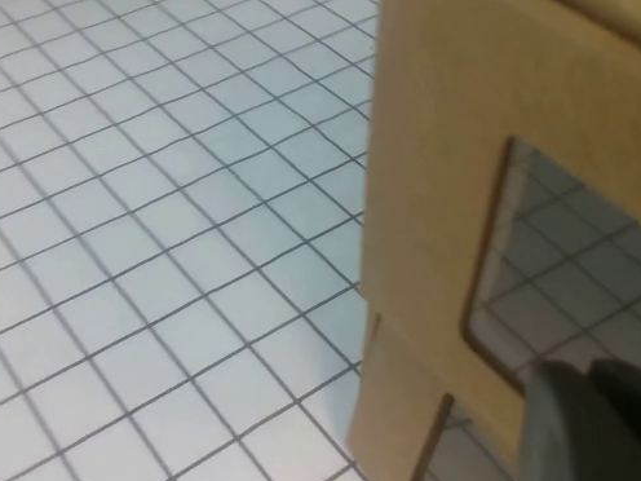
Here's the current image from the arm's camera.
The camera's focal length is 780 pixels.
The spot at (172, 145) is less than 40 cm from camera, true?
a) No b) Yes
a) No
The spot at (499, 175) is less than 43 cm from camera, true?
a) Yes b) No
a) Yes
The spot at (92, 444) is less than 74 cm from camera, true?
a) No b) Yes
b) Yes
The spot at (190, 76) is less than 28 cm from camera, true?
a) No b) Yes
a) No
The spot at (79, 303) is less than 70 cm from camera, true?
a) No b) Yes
b) Yes
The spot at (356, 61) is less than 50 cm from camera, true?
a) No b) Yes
a) No
